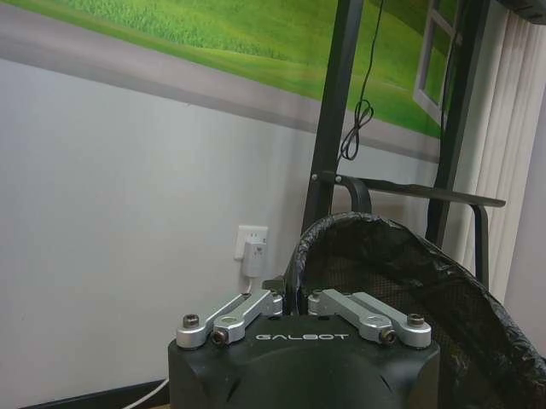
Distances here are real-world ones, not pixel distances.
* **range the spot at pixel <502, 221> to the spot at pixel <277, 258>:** 87 cm
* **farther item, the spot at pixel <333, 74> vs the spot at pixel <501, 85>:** the spot at pixel <501, 85>
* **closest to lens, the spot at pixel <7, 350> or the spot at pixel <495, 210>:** the spot at pixel <7, 350>
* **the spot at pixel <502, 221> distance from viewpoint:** 120 cm
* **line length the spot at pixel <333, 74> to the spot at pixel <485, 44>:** 67 cm
